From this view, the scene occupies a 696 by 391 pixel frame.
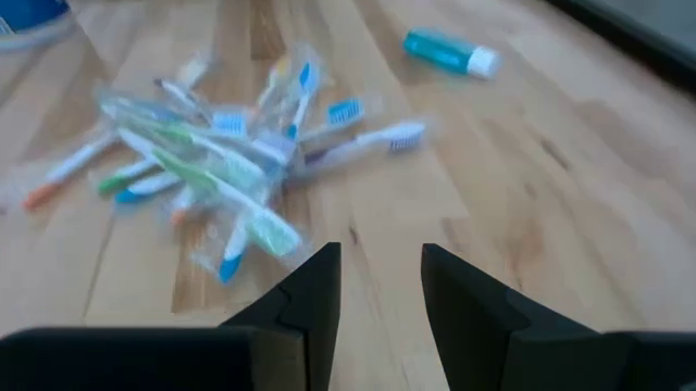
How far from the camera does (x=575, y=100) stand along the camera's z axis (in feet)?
0.956

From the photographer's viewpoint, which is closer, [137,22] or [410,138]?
[410,138]

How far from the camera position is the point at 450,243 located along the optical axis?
0.203 meters

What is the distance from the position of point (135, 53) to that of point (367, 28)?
255 mm

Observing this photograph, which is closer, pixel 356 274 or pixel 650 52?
pixel 356 274

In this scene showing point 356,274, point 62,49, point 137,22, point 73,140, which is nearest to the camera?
point 356,274

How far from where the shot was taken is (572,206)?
0.714 feet

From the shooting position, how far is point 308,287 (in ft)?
0.243

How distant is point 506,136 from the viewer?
10.41 inches

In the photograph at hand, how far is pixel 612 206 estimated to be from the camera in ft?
0.710

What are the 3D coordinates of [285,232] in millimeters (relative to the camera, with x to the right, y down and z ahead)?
(-33, 19, 186)

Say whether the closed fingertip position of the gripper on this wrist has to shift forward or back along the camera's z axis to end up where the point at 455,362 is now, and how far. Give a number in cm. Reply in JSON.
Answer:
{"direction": "back", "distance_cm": 2.9}

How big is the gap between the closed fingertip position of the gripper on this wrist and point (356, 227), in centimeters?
10.5

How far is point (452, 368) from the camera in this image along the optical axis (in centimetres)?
8.1

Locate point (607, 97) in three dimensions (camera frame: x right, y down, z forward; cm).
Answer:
(21.7, -8.4, 29.3)

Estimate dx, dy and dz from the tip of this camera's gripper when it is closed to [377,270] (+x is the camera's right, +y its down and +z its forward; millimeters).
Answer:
(6, 22, 84)

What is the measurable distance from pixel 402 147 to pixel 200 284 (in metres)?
0.161

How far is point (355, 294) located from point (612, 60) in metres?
0.341

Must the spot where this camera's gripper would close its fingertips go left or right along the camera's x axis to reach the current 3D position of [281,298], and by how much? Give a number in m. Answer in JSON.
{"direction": "left", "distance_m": 0.024}

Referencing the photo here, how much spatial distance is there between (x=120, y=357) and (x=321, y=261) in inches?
2.23

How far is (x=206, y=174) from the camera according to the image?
0.219 meters

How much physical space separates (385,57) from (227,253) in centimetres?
25.7

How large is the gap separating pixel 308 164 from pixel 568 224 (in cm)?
16.4

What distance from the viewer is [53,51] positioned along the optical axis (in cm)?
39.0

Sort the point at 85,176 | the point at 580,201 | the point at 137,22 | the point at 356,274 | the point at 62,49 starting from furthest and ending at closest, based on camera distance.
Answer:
the point at 137,22
the point at 62,49
the point at 85,176
the point at 580,201
the point at 356,274

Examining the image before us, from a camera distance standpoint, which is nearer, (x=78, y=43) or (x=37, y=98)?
(x=37, y=98)

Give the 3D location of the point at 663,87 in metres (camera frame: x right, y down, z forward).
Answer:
(0.269, -0.094, 0.299)
